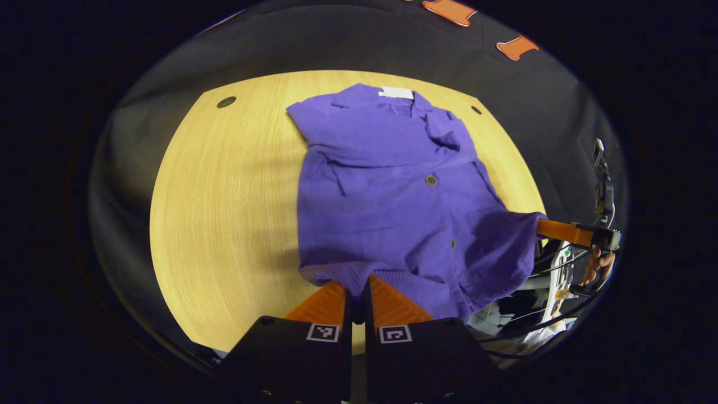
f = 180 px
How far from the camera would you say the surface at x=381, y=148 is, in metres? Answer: about 0.310 metres
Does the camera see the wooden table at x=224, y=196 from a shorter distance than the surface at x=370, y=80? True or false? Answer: true
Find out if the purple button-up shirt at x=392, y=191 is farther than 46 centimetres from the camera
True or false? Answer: false
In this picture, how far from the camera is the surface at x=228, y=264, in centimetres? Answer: about 20.9 centimetres
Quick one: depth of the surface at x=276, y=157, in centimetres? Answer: about 28.0 centimetres
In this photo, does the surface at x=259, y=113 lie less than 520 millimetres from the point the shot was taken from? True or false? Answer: true
